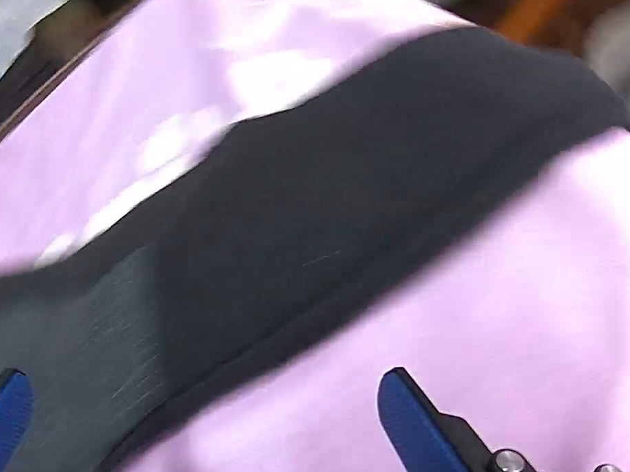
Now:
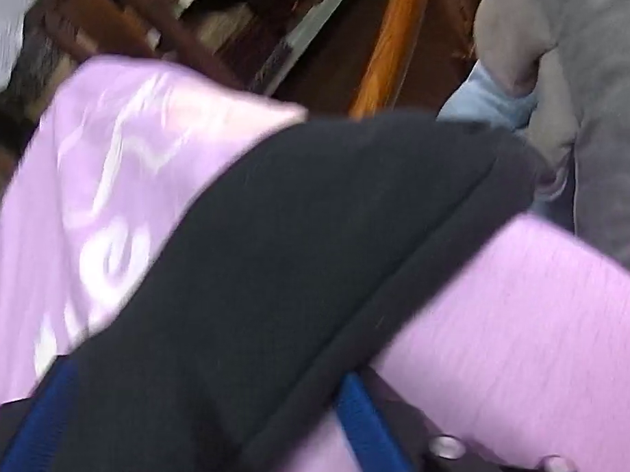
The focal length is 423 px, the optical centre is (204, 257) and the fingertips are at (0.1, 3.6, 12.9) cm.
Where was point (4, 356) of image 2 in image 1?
[93, 155]
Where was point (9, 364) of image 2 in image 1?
[100, 162]
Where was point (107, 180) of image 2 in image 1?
[265, 23]
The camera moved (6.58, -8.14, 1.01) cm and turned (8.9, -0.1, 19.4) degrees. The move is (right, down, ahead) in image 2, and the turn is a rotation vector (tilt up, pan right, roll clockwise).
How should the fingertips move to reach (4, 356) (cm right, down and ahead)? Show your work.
Match in image 1: (93, 155)
Lens distortion: too large to triangulate
Depth by eye: about 32.4 cm
Right of the camera: about -17.0 cm
Down from the camera: about 8.4 cm
Offset = (right, down, depth) - fingertips = (-17.0, 8.4, 32.4) - (0.1, 3.6, 12.9) = (-17.1, 4.8, 19.5) cm
Between the fingers? no
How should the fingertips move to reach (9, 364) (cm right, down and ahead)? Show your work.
Match in image 1: (100, 162)
Lens distortion: too large to triangulate
Depth by eye: about 30.9 cm
Right of the camera: about -15.8 cm
Down from the camera: about 8.7 cm
Offset = (right, down, depth) - fingertips = (-15.8, 8.7, 30.9) - (0.1, 3.6, 12.9) = (-15.9, 5.1, 18.0) cm
Between the fingers? no
